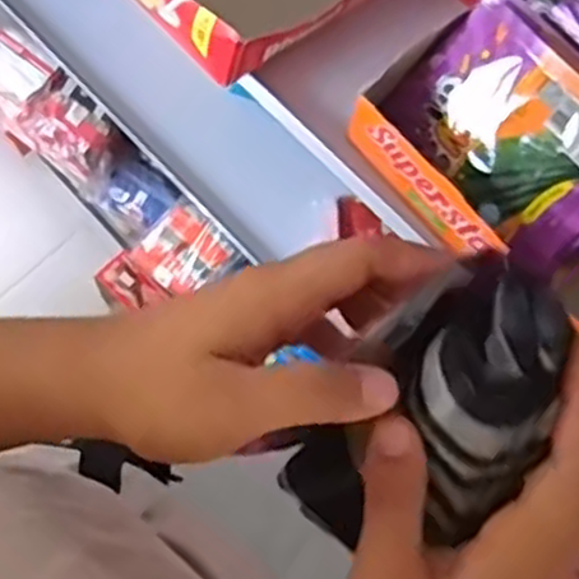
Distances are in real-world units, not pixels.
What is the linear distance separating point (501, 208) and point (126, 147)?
0.77 meters

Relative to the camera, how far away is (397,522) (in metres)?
0.31

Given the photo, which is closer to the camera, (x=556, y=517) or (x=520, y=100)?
(x=556, y=517)

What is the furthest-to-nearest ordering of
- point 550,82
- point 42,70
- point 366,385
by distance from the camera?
point 42,70 > point 550,82 > point 366,385

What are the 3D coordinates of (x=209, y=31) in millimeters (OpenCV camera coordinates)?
(-45, -146, 481)

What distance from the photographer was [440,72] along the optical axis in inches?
19.46

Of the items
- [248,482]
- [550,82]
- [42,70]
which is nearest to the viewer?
[550,82]

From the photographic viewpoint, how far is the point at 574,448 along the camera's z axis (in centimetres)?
30.2

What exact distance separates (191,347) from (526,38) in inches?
10.71

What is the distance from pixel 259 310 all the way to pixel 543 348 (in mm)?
97

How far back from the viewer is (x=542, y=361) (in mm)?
302

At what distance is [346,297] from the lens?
320mm

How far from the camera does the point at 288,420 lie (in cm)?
29.9

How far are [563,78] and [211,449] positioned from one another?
0.28 m

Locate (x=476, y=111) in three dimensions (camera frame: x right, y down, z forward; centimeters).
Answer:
(10.4, -10.0, 48.7)

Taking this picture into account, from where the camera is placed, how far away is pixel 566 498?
30.4 centimetres

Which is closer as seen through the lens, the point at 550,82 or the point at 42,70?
the point at 550,82

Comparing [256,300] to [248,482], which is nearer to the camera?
[256,300]

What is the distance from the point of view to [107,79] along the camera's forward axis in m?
1.13

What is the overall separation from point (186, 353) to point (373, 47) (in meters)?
0.31

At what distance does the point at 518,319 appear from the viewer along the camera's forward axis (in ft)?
0.97

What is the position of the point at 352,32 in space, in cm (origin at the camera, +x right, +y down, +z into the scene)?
(4.0, -16.3, 54.4)

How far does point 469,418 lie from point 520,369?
0.078ft
